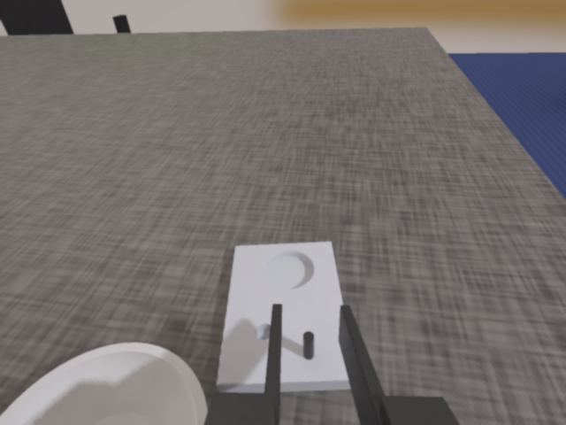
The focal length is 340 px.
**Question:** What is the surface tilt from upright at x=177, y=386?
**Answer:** 35°.

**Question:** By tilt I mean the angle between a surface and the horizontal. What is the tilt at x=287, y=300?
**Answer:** 0°.

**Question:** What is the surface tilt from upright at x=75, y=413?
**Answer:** 52°.

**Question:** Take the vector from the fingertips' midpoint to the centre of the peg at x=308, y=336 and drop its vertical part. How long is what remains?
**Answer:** 0.9 centimetres.

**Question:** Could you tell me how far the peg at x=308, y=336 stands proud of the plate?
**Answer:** 1.5 centimetres.

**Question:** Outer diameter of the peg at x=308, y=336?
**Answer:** 0.5 centimetres.

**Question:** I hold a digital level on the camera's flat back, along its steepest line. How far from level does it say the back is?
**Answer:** 52°.

